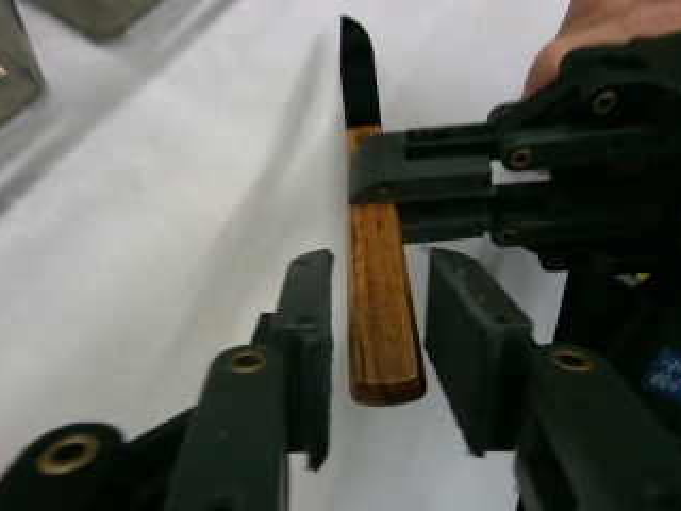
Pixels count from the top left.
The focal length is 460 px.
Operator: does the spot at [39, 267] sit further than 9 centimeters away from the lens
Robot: yes
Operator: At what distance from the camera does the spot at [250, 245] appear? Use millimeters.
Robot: 187 millimeters
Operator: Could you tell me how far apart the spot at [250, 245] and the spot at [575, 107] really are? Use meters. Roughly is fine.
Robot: 0.13 meters
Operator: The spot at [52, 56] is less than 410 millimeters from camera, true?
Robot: yes
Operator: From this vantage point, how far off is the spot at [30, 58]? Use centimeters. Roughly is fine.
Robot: 17 centimeters
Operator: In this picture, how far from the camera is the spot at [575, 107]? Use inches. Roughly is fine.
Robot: 4 inches
